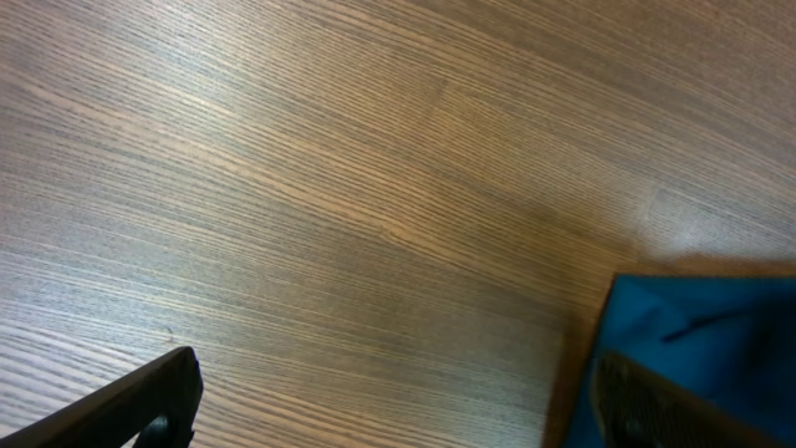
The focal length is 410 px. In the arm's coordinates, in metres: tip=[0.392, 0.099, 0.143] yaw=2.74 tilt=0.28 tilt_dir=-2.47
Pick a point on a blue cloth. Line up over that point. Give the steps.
Blue cloth: at (705, 329)
Going straight down, the gripper lands at: (361, 227)
Gap right in the picture ≈ 0.240 m
Gap up in the picture ≈ -0.074 m
Picture right, in the arm's axes = (cos(yaw), sin(yaw)) = (cos(2.74), sin(2.74)) = (-0.920, 0.391)
Picture up, in the arm's axes = (-sin(yaw), cos(yaw)) = (-0.391, -0.920)
Move = gap right × picture right + gap up × picture up = 0.240 × (-0.920, 0.391) + (-0.074) × (-0.391, -0.920) = (-0.192, 0.162) m
Goal = tip + move = (0.392, 0.099) + (-0.192, 0.162) = (0.200, 0.261) m
Length of the move = √((-0.192)² + 0.162²) = 0.251 m
Lined up to begin with (within 0.02 m)? 0.251 ≥ 0.02, so no
